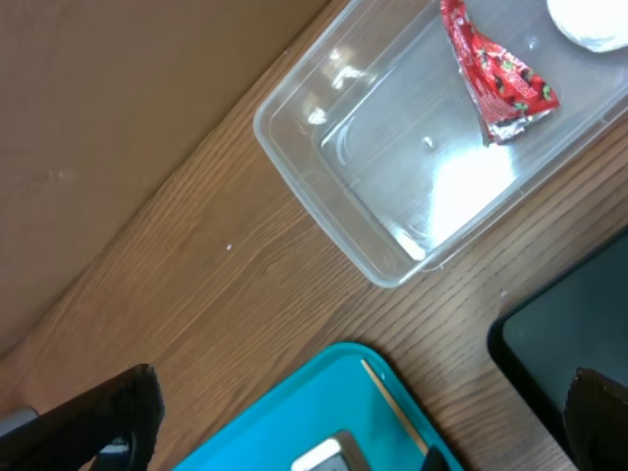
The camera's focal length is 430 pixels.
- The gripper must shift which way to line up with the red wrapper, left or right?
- right
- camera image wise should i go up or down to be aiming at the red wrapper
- up
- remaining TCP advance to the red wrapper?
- roughly 0.304 m
